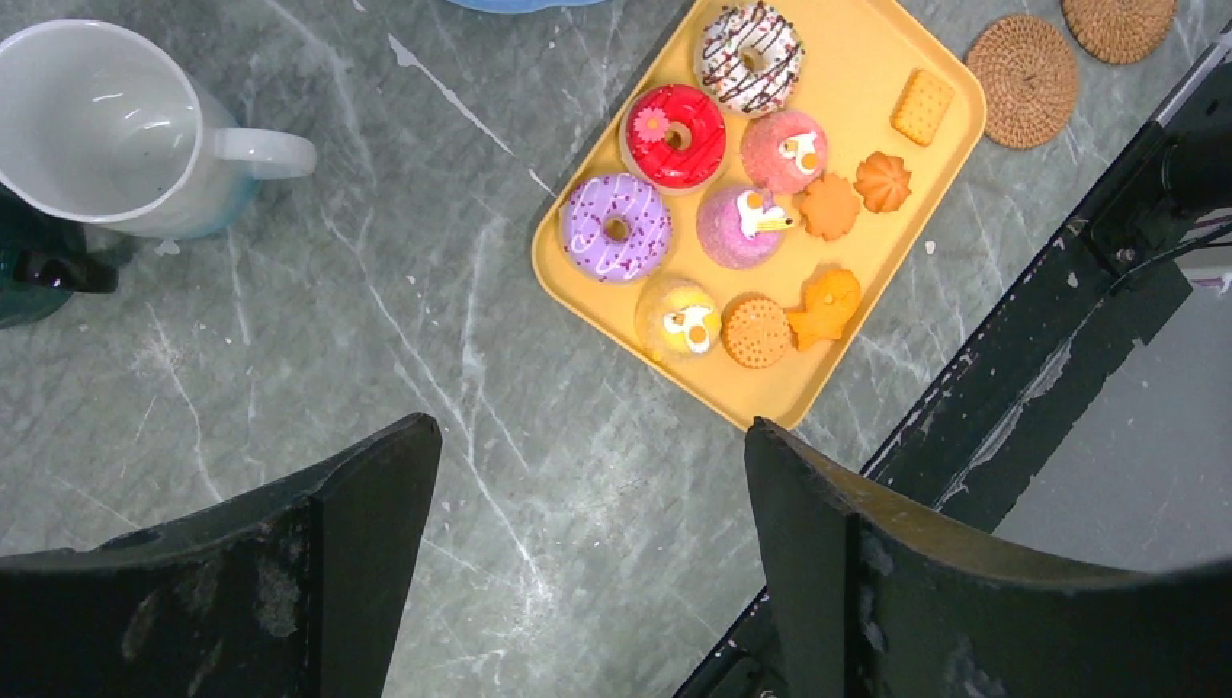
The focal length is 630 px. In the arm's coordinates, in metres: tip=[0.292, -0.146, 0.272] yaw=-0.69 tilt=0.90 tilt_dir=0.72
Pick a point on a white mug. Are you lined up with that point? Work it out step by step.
White mug: at (102, 124)
Going straight down, the gripper lands at: (523, 376)
Gap right in the image ≈ -0.225 m
Gap up in the image ≈ 0.133 m
Image right, in the arm's axes = (cos(yaw), sin(yaw)) = (cos(-0.69), sin(-0.69)) = (0.771, -0.637)
Image up, in the arm's axes = (-sin(yaw), cos(yaw)) = (0.637, 0.771)
Move = gap right · image right + gap up · image up = -0.225 · (0.771, -0.637) + 0.133 · (0.637, 0.771) = (-0.089, 0.246) m
Goal = tip + move = (0.292, -0.146) + (-0.089, 0.246) = (0.203, 0.100) m
Length of the move = √((-0.089)² + 0.246²) = 0.262 m
Lined up (within 0.02 m)? 0.262 ≥ 0.02, so no
